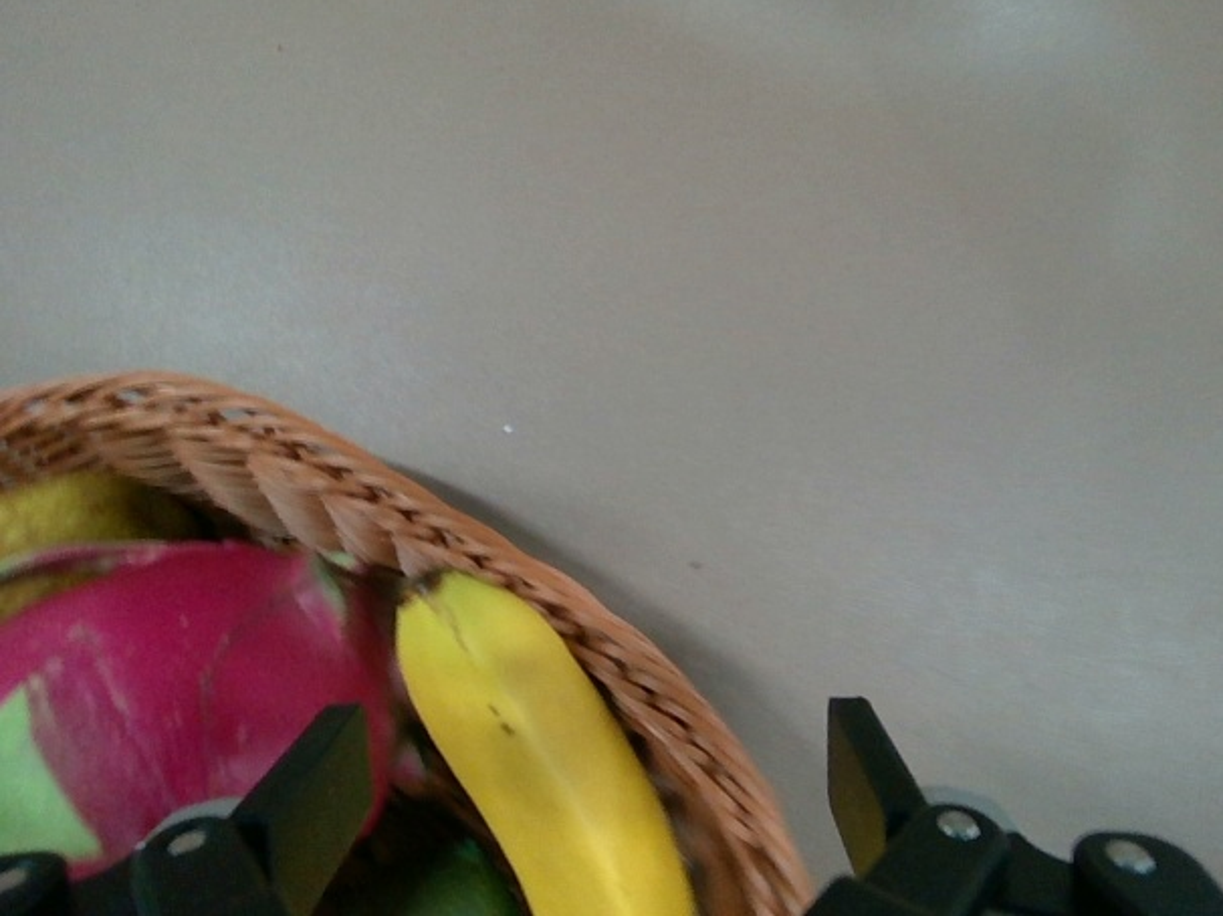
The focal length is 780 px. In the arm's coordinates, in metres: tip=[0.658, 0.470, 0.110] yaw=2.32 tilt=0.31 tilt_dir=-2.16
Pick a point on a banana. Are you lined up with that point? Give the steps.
Banana: pixel (535, 747)
Spot straight below the gripper: (622, 689)
Offset right in the picture ~ -0.019 m
Offset up in the picture ~ -0.011 m
Picture right, in the arm's axes = (cos(yaw), sin(yaw)) = (cos(2.32), sin(2.32)) = (-0.681, 0.732)
Picture up, in the arm's axes = (-sin(yaw), cos(yaw)) = (-0.732, -0.681)
Move = offset right * picture right + offset up * picture up = -0.019 * (-0.681, 0.732) + (-0.011) * (-0.732, -0.681) = (0.021, -0.006) m
Target = tip + move = (0.658, 0.470) + (0.021, -0.006) = (0.679, 0.464) m
Distance to move = sqrt(0.021**2 + (-0.006)**2) = 0.022 m
Lined up (within 0.02 m)? 0.022 >= 0.02, so no
